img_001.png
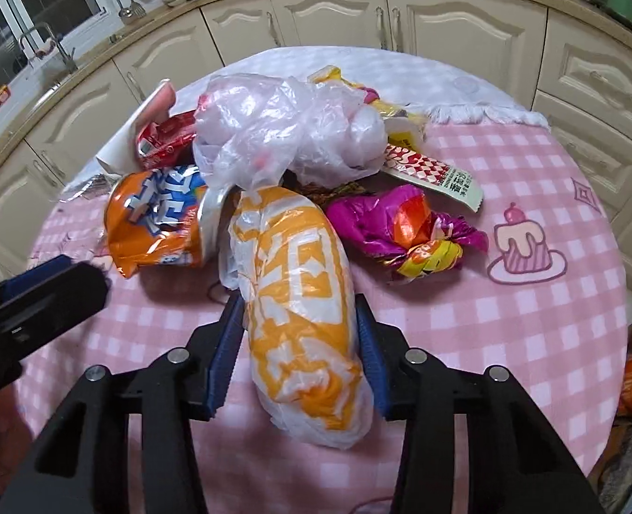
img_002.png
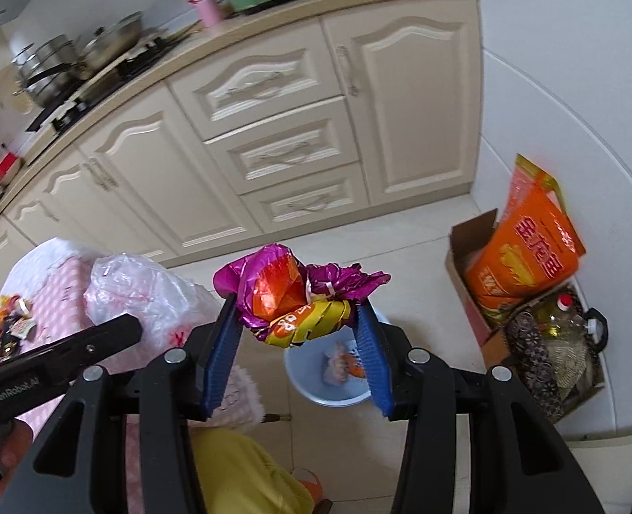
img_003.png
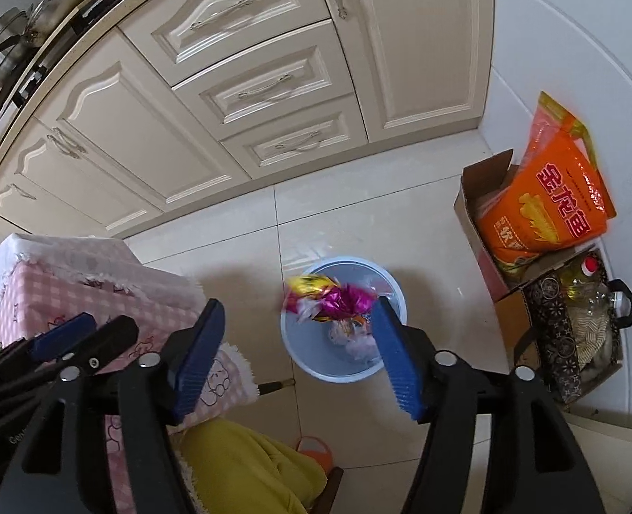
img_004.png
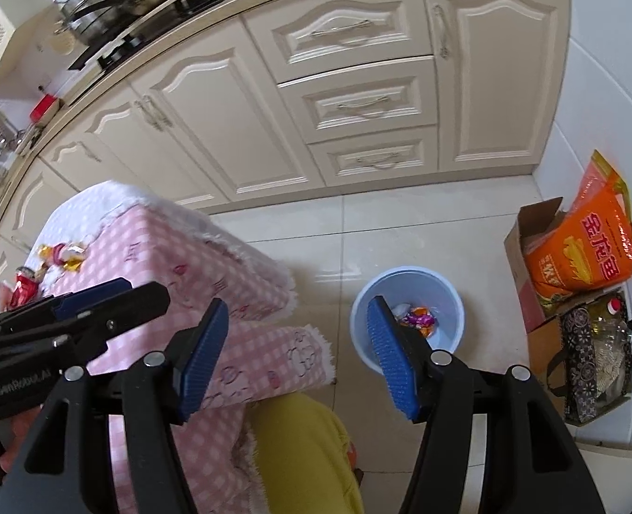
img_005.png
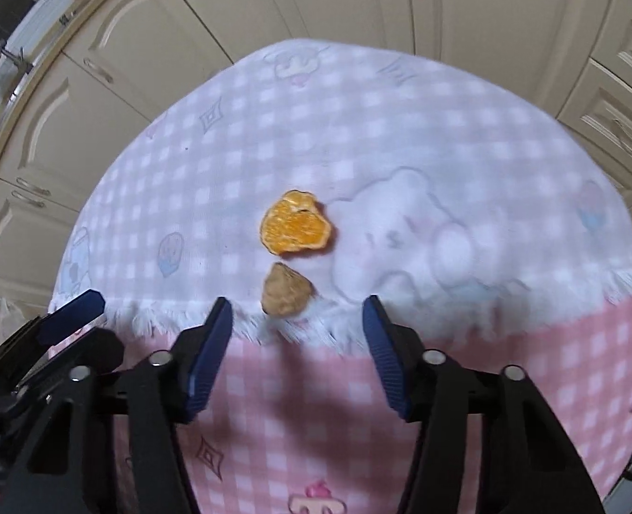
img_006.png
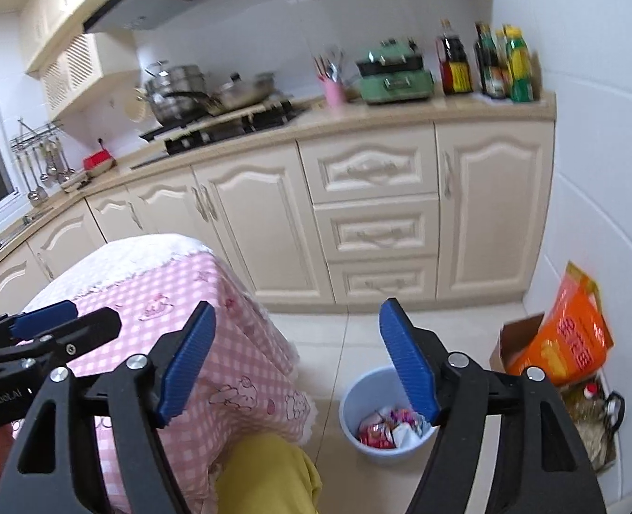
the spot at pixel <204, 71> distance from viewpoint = 119.2cm
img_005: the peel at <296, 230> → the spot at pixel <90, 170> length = 98.8cm
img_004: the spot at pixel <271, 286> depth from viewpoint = 47.9cm
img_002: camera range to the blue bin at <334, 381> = 78.0cm
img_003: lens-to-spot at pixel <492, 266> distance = 55.2cm
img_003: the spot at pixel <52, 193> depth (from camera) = 74.6cm
